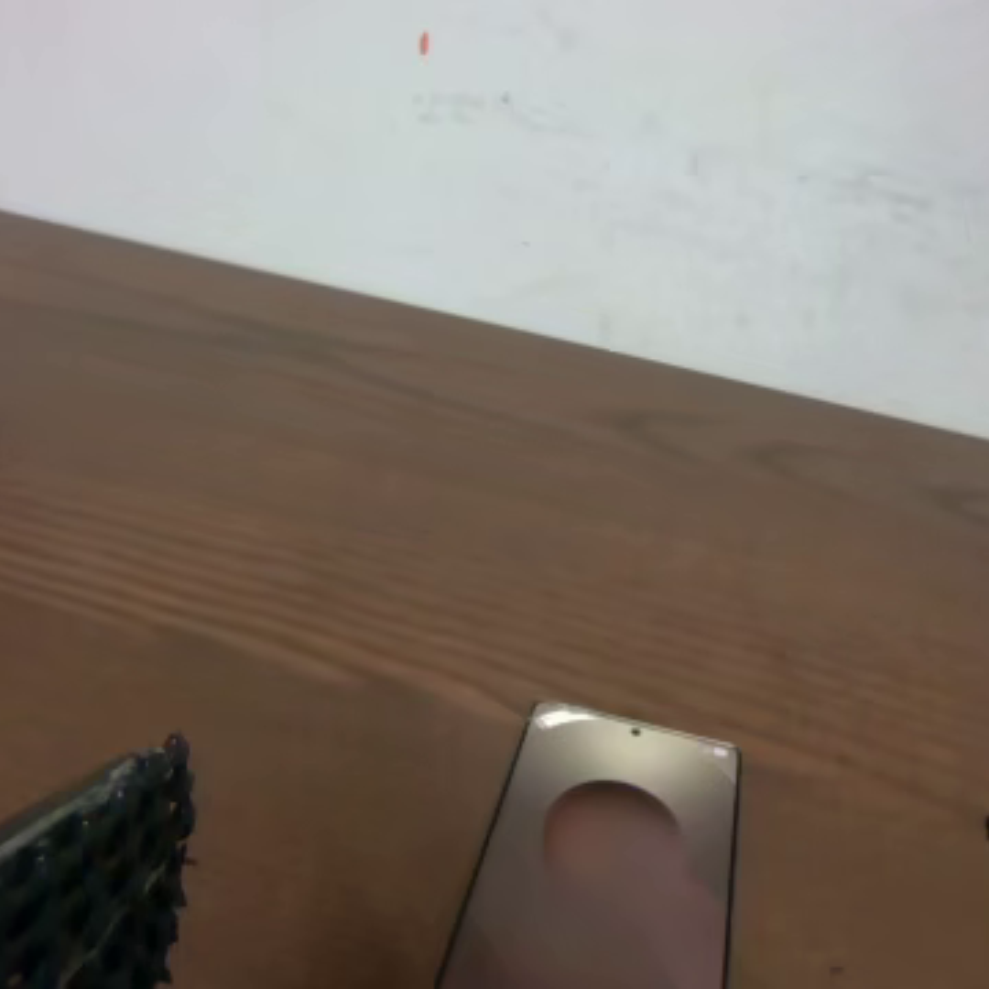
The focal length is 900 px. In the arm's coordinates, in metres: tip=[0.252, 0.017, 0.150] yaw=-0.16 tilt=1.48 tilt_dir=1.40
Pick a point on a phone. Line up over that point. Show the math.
Phone: pixel (605, 874)
Spot straight below the gripper: below the image
Offset right in the image: about 0.030 m
Offset up in the image: about 0.111 m
Image right, in the arm's axes = (cos(yaw), sin(yaw)) = (cos(-0.16), sin(-0.16)) = (0.987, -0.159)
Image up, in the arm's axes = (-sin(yaw), cos(yaw)) = (0.159, 0.987)
Move = offset right * image right + offset up * image up = 0.030 * (0.987, -0.159) + 0.111 * (0.159, 0.987) = (0.047, 0.105) m
New position = tip + move = (0.252, 0.017) + (0.047, 0.105) = (0.299, 0.122) m
Length of the move = sqrt(0.047^2 + 0.105^2) = 0.115 m
Lined up before the move (within 0.02 m)? 0.115 >= 0.02, so no
